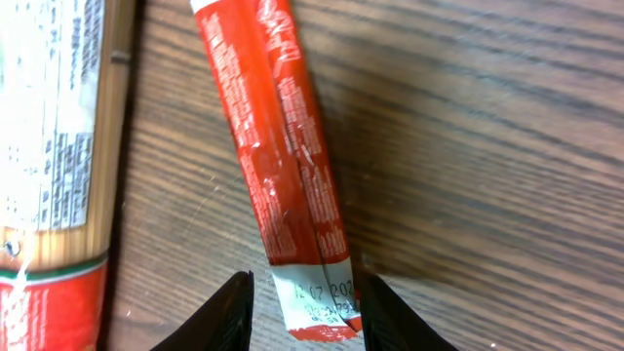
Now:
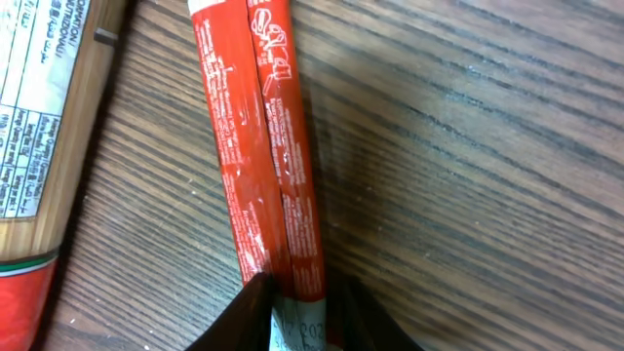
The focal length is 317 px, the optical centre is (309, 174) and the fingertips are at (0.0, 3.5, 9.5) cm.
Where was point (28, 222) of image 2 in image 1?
[80, 231]
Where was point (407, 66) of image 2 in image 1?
[398, 46]
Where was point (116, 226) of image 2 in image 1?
[153, 227]
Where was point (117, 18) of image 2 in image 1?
[128, 39]
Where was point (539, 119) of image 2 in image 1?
[532, 79]
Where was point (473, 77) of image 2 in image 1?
[463, 47]
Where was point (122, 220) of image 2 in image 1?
[157, 221]
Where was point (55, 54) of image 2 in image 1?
[80, 81]
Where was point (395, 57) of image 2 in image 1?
[386, 38]
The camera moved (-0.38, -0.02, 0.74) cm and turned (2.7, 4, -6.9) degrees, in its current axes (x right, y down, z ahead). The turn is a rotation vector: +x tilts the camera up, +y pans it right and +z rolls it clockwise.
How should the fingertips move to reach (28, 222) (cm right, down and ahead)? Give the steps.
In image 1: (80, 231)
Lens distortion: small
Without the rotation = (80, 231) rotated by (-2.7, -4, 6.9) degrees = (36, 219)
Parallax in x = 36 - 28 = 8 px, too small to triangulate
Estimated depth: about 9.6 cm
Right of the camera = (x - centre x) * depth / focal length = (28 - 309) * 9.6 / 317 = -8.5 cm
Down from the camera = (y - centre y) * depth / focal length = (222 - 174) * 9.6 / 317 = 1.5 cm
From the fingertips = (right, down, depth) - fingertips = (-8.5, 1.5, 9.6) - (0.0, 3.5, 9.5) = (-8.5, -2.0, 0.1) cm
If I closed now, would that point be between the fingertips? no
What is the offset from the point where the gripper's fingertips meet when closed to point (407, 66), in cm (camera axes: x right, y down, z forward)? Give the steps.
In image 1: (398, 46)
Lens distortion: small
Without the rotation = (398, 46) rotated by (-2.7, -4, 6.9) degrees = (387, 75)
Parallax in x = 387 - 407 = -20 px
Pixels from centre = 387 - 309 = 78 px
Depth = (focal length * move right - pixels from centre * move ahead) / parallax = (317 * (-0.38) - 78 * 0.74) / (-20) = (-120.46 - 57.72) / (-20) = -178.18 / (-20) = 8.9 cm
Right of the camera = (x - centre x) * depth / focal length = (407 - 309) * 8.9 / 317 = 2.8 cm
Down from the camera = (y - centre y) * depth / focal length = (66 - 174) * 8.9 / 317 = -3.0 cm
From the fingertips = (right, down, depth) - fingertips = (2.8, -3.0, 8.9) - (0.0, 3.5, 9.5) = (2.8, -6.5, -0.6) cm
If I closed now, would that point be between the fingertips? no
